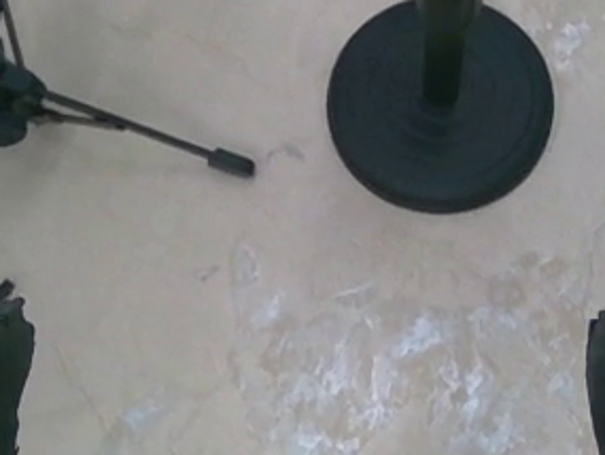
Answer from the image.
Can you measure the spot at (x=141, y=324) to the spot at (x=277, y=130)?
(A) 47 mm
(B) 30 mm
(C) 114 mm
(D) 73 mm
(C) 114 mm

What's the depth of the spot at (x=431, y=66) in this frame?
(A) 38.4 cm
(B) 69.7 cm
(A) 38.4 cm

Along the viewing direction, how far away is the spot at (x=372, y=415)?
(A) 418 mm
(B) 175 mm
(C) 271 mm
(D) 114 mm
(A) 418 mm

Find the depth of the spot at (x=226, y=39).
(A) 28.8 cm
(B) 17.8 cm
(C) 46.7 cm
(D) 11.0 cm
(C) 46.7 cm

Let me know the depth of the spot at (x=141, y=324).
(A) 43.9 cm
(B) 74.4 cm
(A) 43.9 cm

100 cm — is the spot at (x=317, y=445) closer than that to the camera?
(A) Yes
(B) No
(A) Yes

